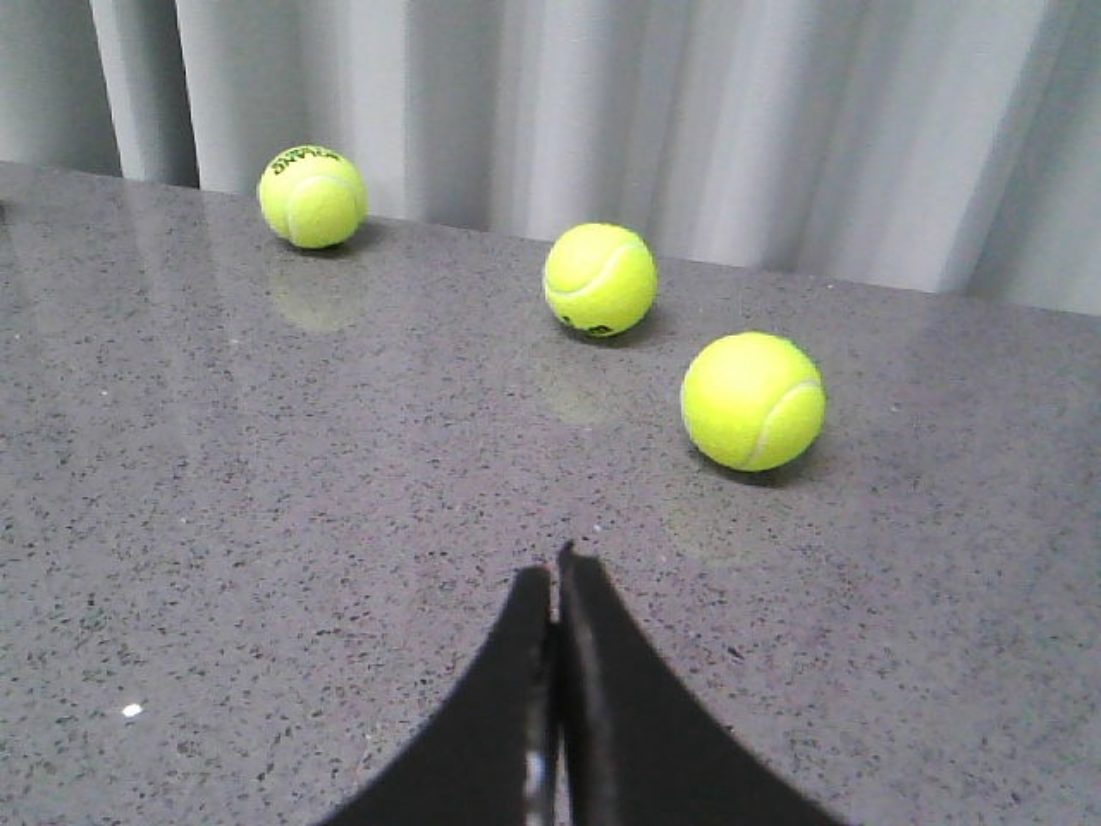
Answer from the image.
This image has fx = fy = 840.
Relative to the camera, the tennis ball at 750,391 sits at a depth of 384 mm.
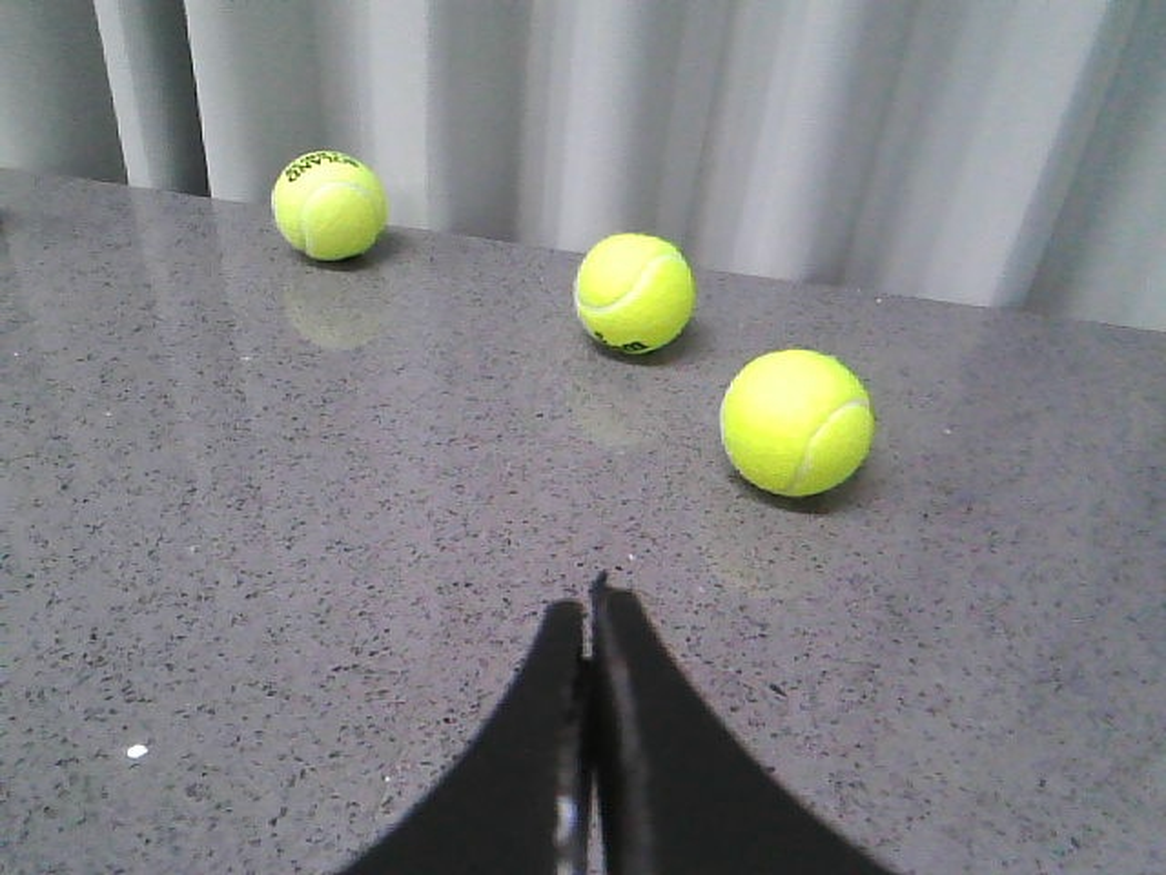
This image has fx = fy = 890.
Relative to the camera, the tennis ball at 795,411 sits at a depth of 384 mm.
